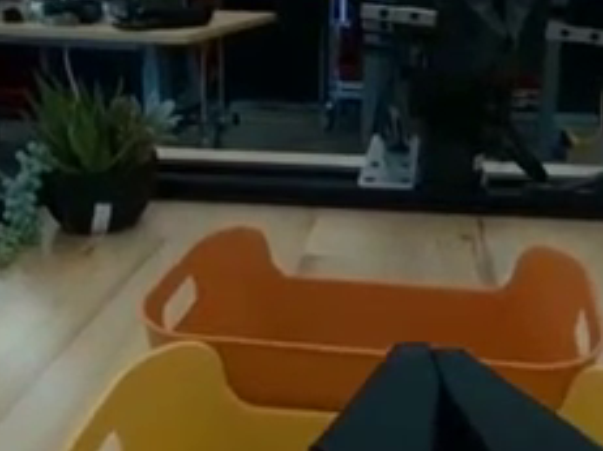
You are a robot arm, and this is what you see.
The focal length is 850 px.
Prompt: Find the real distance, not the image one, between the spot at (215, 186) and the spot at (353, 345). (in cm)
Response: 34.1

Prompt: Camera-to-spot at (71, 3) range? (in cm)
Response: 273.5

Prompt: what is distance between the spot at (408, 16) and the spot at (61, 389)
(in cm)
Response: 31.5

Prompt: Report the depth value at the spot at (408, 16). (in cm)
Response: 55.4

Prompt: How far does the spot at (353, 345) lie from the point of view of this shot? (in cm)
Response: 47.7

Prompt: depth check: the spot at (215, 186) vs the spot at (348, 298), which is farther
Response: spot at (215, 186)

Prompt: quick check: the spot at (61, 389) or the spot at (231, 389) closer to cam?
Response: spot at (231, 389)

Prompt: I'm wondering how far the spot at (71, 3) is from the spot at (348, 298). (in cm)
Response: 249.8

